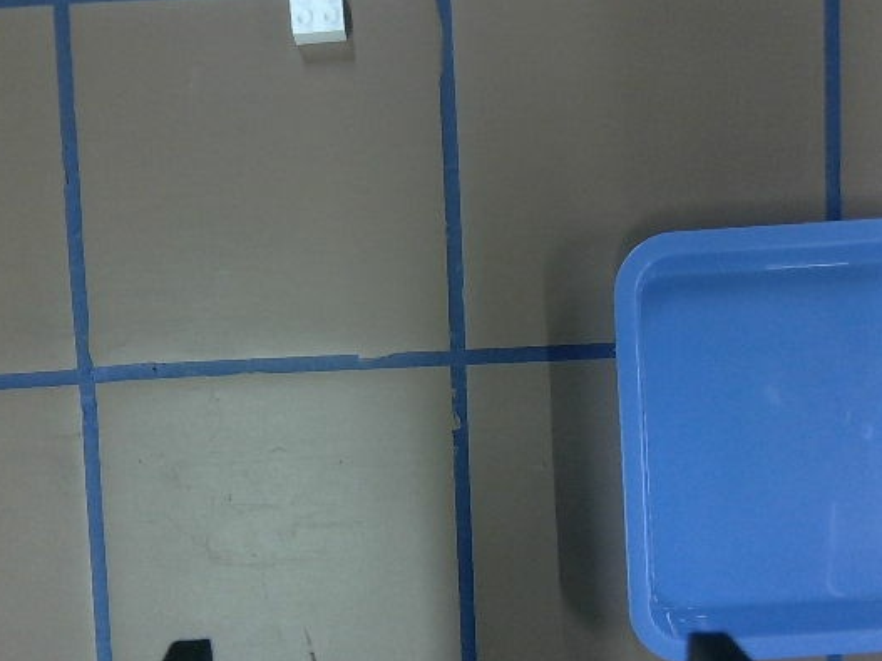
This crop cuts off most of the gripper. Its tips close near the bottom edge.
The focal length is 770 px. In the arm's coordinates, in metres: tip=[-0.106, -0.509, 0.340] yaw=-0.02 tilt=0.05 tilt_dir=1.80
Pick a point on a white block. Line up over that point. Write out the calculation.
White block: pixel (318, 20)
Where the gripper would land: (411, 433)
Offset right in the picture ≈ -0.055 m
Offset up in the picture ≈ 0.259 m
Picture right, in the arm's axes = (cos(yaw), sin(yaw)) = (cos(-0.02), sin(-0.02)) = (1.000, -0.020)
Picture up, in the arm's axes = (-sin(yaw), cos(yaw)) = (0.020, 1.000)
Move = offset right · picture right + offset up · picture up = -0.055 · (1.000, -0.020) + 0.259 · (0.020, 1.000) = (-0.050, 0.260) m
Goal = tip + move = (-0.106, -0.509) + (-0.050, 0.260) = (-0.156, -0.249) m
Distance to move = √((-0.050)² + 0.260²) = 0.265 m
Lined up to begin with (within 0.02 m)? 0.265 ≥ 0.02, so no
